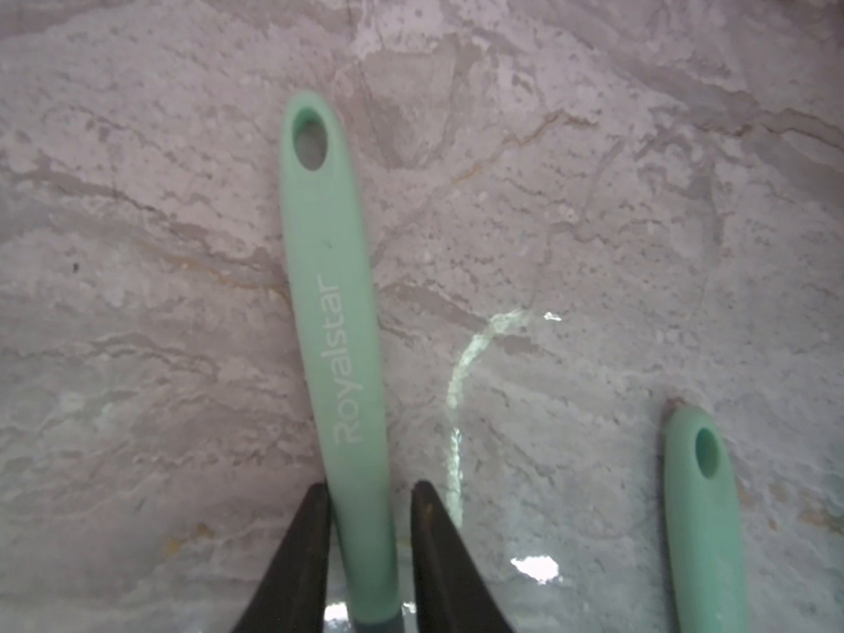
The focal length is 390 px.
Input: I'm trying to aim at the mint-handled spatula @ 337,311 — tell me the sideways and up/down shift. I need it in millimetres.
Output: Left: 8 mm; up: 43 mm.
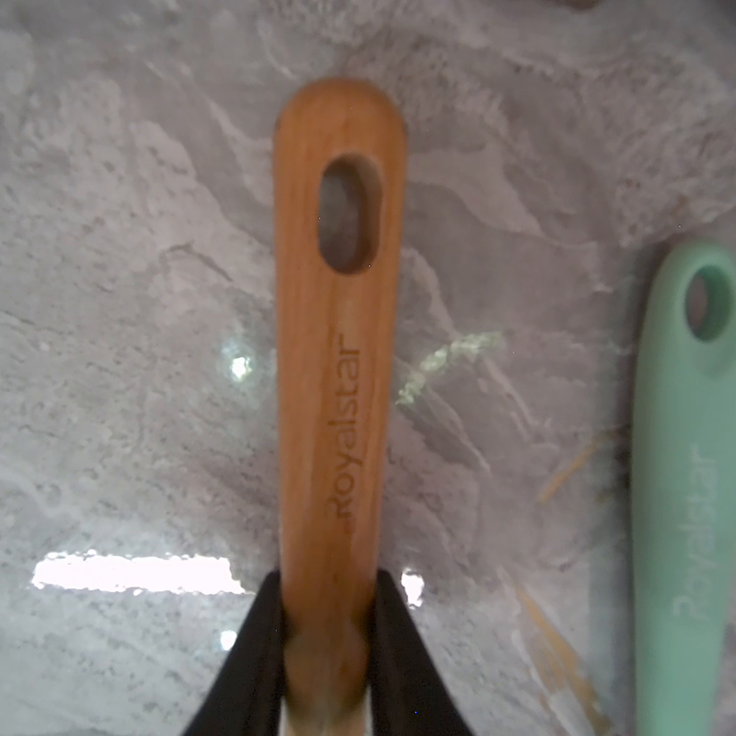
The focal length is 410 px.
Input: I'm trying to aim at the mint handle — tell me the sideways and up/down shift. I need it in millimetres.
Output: Right: 72 mm; up: 32 mm.
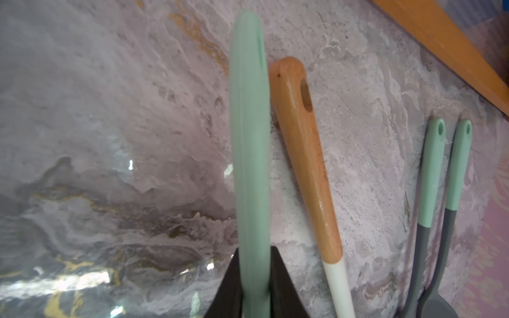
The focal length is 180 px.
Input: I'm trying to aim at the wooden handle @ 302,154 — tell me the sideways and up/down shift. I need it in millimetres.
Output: Right: 26 mm; up: 44 mm.
